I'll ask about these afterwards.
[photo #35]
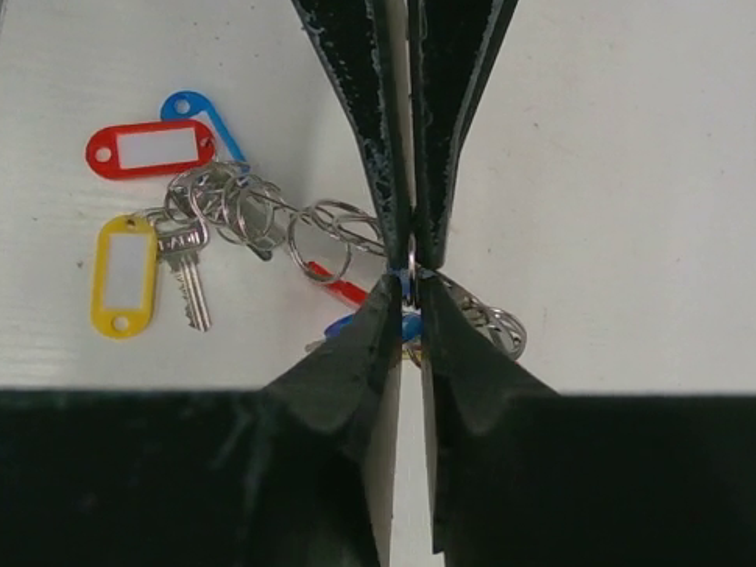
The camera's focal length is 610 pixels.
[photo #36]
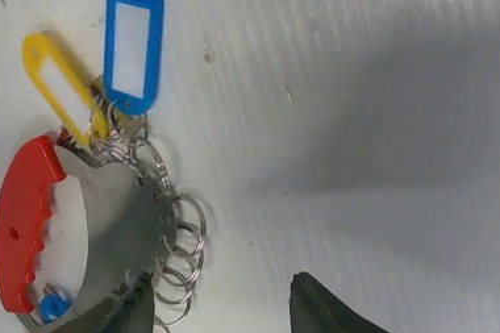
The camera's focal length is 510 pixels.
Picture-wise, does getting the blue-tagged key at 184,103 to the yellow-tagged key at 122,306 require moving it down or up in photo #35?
down
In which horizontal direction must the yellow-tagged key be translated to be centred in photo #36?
right
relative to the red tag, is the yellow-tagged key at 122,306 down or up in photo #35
down
